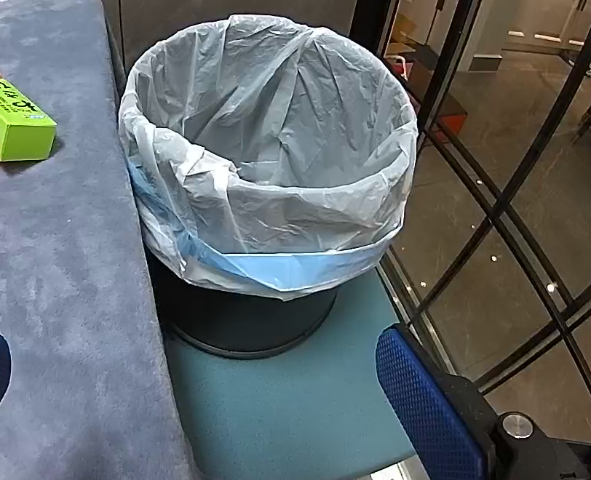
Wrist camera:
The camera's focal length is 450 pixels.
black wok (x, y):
can't see any black wok
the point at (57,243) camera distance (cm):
23
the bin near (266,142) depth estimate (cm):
52
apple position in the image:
not in view
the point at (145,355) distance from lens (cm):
21
